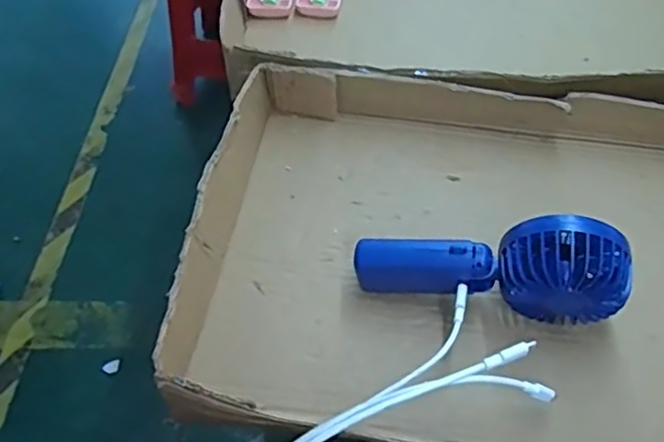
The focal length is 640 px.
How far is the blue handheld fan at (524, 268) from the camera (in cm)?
44.9
